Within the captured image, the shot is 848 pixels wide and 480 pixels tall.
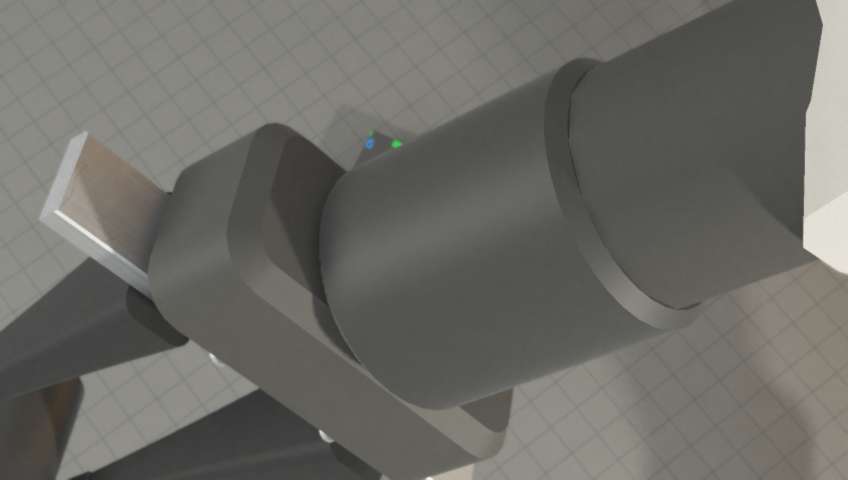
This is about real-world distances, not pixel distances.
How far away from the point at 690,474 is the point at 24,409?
1.450 feet

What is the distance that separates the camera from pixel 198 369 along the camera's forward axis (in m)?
0.787

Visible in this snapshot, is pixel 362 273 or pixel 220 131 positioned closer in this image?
pixel 362 273

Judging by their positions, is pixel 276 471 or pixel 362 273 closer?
pixel 362 273

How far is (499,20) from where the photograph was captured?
848 millimetres

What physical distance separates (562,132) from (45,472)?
20.4 cm

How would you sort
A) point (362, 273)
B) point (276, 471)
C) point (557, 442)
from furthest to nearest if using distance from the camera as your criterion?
1. point (557, 442)
2. point (276, 471)
3. point (362, 273)

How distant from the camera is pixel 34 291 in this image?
80.1 cm

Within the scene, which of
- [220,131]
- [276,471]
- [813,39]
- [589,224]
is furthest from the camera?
[220,131]

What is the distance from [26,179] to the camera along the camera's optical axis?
2.691 ft

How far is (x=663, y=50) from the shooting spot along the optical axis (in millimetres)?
265

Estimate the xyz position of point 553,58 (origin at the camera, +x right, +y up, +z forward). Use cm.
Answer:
(7.2, 10.1, 84.0)

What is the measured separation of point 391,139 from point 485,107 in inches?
19.99

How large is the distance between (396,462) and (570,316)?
78 mm

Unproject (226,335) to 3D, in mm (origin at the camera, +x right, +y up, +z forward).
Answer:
(-40, -19, 308)

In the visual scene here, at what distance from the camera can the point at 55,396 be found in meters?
0.416

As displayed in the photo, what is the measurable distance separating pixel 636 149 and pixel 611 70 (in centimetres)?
2.1

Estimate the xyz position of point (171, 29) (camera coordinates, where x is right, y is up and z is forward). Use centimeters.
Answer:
(-14.2, 11.8, 84.7)

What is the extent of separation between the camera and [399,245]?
28.8cm

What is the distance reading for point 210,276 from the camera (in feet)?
0.974

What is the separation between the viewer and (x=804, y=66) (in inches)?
9.51

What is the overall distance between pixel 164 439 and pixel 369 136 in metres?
0.415
